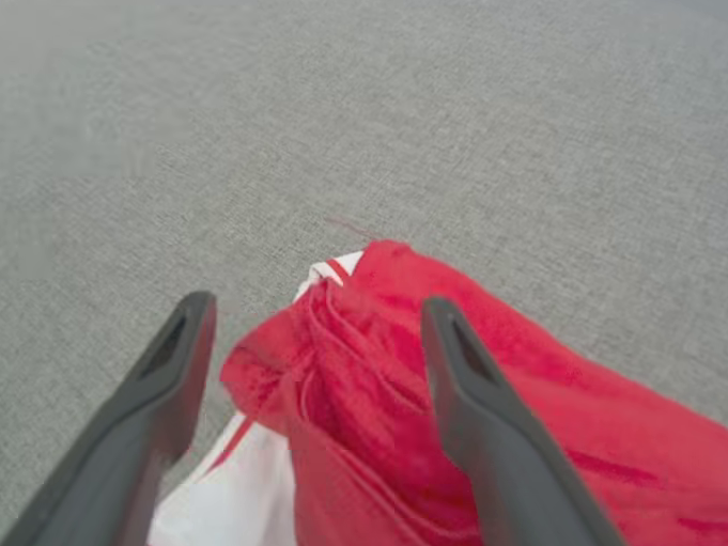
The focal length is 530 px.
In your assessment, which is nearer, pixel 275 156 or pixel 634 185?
pixel 634 185

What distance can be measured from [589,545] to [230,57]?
293 millimetres

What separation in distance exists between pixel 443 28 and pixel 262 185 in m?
0.14

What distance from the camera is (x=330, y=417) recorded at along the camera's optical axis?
139 mm

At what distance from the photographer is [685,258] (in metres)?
0.19

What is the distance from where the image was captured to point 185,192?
0.23 meters

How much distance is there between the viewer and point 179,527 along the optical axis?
15.0 cm

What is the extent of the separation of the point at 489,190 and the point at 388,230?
4.4 cm

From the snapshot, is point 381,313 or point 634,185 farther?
point 634,185

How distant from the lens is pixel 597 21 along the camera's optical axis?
0.28 metres

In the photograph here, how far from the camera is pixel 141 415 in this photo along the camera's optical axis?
0.07 metres

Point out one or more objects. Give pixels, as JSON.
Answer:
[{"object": "garment", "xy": [610, 499]}]

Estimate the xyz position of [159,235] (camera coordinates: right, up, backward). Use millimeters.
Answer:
(-88, 16, -219)

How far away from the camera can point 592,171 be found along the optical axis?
0.21m

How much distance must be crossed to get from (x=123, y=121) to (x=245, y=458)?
0.20m

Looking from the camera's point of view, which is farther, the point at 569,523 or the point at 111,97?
the point at 111,97

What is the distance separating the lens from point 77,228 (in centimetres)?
22.8

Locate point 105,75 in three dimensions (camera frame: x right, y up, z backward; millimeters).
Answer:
(-151, 116, -295)
